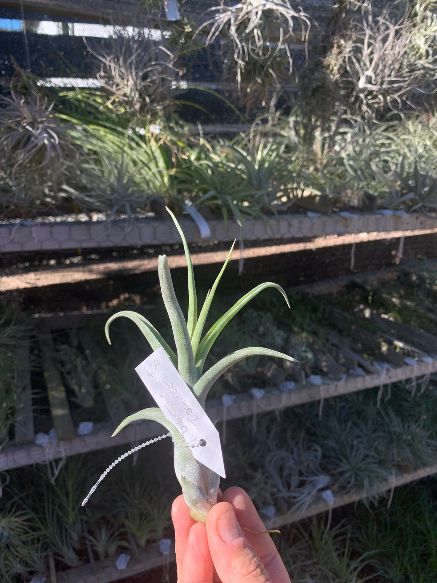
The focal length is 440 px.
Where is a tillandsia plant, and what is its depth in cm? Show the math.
Location: (193, 369)
Edge pixels: (175, 217), (191, 513)
Size in the image = sqrt((191 - 175)^2 + (513 - 217)^2) = 296 px
Real size: about 13.7 cm
Distance from the camera = focal length * real size / size in the image = 440 * 13.7 / 296 = 20.4 cm
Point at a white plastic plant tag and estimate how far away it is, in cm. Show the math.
Location: (182, 409)
Edge pixels: (148, 356), (225, 476)
Size in the image = sqrt((225 - 148)^2 + (476 - 356)^2) = 143 px
Real size: about 6.1 cm
Distance from the camera = focal length * real size / size in the image = 440 * 6.1 / 143 = 18.8 cm
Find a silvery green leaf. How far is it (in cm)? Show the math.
Location: (176, 324)
Edge pixels: (160, 255), (191, 387)
Size in the image = sqrt((191 - 160)^2 + (387 - 255)^2) = 136 px
Real size: about 5.8 cm
Distance from the camera = focal length * real size / size in the image = 440 * 5.8 / 136 = 18.8 cm
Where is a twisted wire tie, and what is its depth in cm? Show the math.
Location: (120, 460)
Edge pixels: (81, 504), (170, 433)
Size in the image = sqrt((170 - 81)^2 + (504 - 433)^2) = 114 px
Real size: about 5.3 cm
Distance from the camera = focal length * real size / size in the image = 440 * 5.3 / 114 = 20.5 cm
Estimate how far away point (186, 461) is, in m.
0.206
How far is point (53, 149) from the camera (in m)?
0.286
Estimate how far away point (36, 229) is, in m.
0.295
